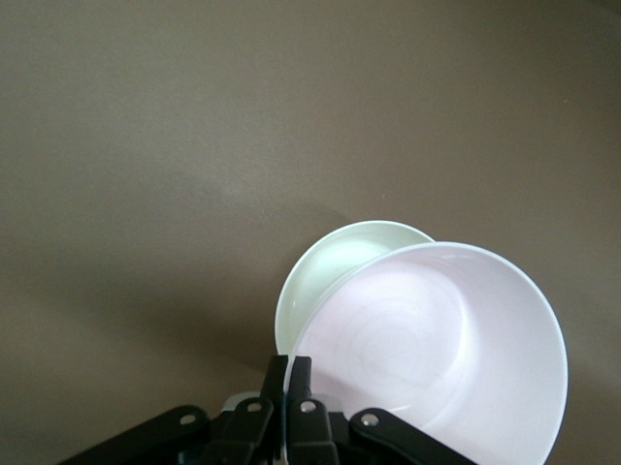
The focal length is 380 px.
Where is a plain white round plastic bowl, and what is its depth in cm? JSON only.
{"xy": [439, 334], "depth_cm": 18.6}
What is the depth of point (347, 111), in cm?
25.4
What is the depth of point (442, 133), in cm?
26.7
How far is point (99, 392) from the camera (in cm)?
23.0
